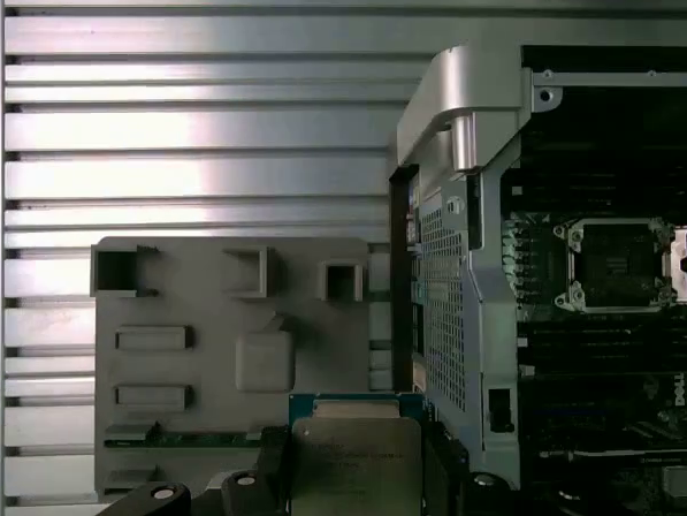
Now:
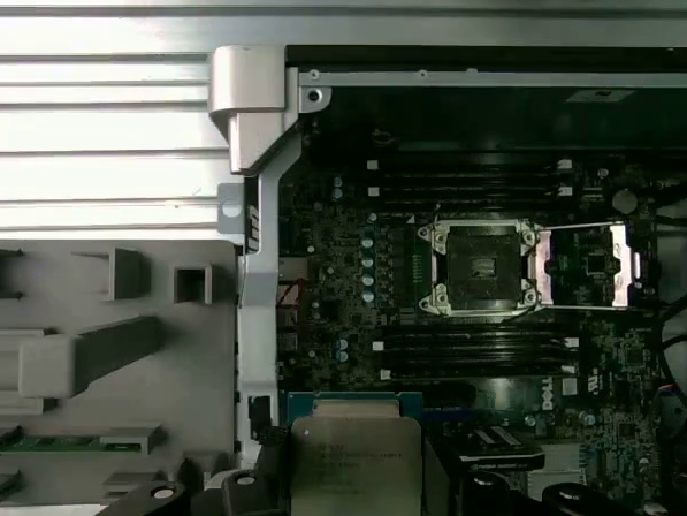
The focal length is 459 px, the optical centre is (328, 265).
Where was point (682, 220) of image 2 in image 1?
out of view
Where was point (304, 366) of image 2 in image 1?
hidden
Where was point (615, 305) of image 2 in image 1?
out of view
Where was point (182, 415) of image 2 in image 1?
hidden
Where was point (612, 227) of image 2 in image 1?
out of view
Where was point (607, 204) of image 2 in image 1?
out of view
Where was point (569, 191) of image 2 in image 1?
out of view
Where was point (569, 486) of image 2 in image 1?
on the gripper
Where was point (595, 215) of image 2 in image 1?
out of view
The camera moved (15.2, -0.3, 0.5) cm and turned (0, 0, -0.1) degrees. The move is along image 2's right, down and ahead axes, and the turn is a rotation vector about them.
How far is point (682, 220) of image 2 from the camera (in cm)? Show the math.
Same point in image 1: out of view, so can't triangulate
Estimated depth: about 38.2 cm
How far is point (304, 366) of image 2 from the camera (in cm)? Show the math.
Same point in image 1: hidden, so can't triangulate
Estimated depth: about 35.4 cm
